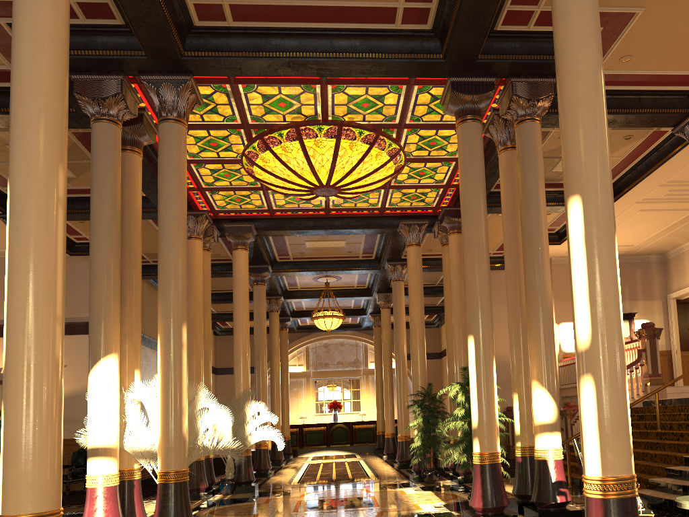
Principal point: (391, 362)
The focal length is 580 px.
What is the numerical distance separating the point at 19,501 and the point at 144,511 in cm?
451

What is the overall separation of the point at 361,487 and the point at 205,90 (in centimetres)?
798

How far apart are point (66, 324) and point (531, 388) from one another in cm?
1277

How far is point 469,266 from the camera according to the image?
772cm

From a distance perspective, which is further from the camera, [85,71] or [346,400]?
[346,400]

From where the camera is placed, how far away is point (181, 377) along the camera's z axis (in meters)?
7.23

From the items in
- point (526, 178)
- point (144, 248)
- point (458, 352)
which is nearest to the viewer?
point (526, 178)

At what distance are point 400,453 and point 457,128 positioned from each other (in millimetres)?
10154

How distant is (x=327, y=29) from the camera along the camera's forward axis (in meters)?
7.16

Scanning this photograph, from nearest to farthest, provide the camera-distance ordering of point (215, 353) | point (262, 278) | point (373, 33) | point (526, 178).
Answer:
point (373, 33) → point (526, 178) → point (262, 278) → point (215, 353)

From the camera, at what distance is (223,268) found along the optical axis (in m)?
17.1

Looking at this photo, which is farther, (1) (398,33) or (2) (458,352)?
(2) (458,352)

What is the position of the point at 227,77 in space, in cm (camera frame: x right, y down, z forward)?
(-228, -390, 801)

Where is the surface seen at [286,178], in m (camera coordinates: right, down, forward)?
(-1.88, -3.25, 10.29)

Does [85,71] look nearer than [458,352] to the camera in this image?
Yes

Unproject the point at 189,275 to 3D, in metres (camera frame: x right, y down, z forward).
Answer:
(-4.17, -1.80, 12.06)

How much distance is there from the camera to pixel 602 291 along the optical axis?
4.18 m

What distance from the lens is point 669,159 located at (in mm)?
10761

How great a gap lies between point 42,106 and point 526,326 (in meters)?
6.42

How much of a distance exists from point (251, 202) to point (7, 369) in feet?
31.0

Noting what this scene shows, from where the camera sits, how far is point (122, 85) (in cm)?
736

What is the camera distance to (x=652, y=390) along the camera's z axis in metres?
13.0

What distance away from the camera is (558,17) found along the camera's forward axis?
4489 mm
